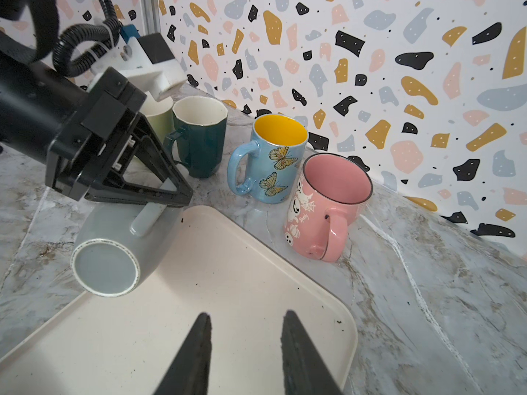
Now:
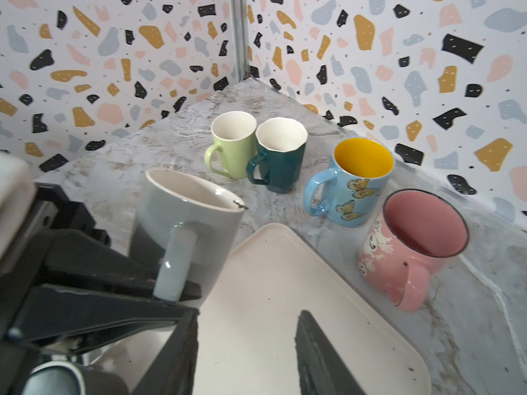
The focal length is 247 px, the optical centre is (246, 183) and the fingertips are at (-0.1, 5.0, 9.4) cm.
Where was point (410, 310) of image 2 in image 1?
[333, 259]
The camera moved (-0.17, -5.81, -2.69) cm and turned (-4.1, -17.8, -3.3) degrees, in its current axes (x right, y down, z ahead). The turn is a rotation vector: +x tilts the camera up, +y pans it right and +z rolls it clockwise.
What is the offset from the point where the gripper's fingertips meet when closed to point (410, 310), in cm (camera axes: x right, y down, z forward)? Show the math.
Same point in image 1: (333, 259)
Lens distortion: small
With the camera's turn undone = (333, 259) rotated by (4.1, 17.8, 3.3) degrees = (425, 260)
Parallax in y = 260 - 310 = -50 px
Pixels from centre = 260 - 183 = 77 px
Depth = (focal length × move down - pixels from centre × move ahead) / parallax = (247 × (-5.81) - 77 × (-2.69)) / (-50) = (-1435.07 - (-207.13)) / (-50) = -1227.94 / (-50) = 24.6 cm
Right of the camera ≈ 16.4 cm
Down from the camera ≈ 11.8 cm
From the fingertips = (right, down, depth) - fingertips = (16.4, 11.8, 24.6) - (-0.1, 5.0, 9.4) = (16.5, 6.8, 15.2) cm
Between the fingers? no
